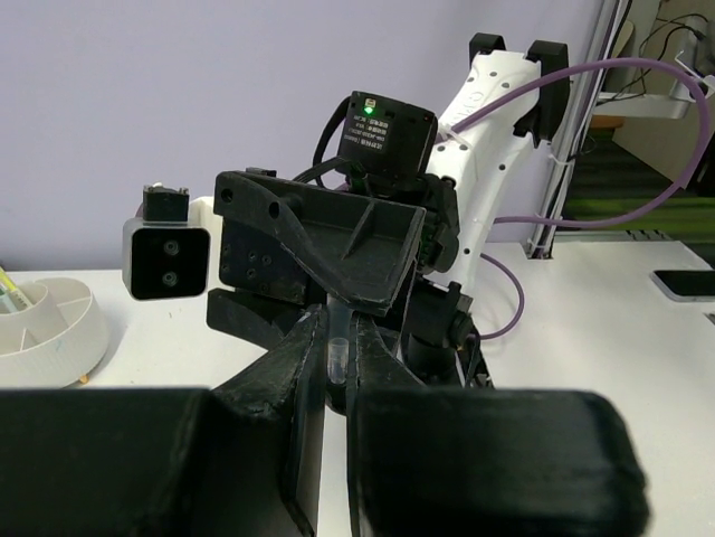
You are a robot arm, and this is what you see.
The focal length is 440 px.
From this vantage point, how far off is point <276, 203>? Report lengths in inches. 7.6
Next: point <6, 95> or point <393, 510>, which is closer to the camera? point <393, 510>
Which object lies further away from the lens, point <659, 102> or point <279, 33>? point <659, 102>
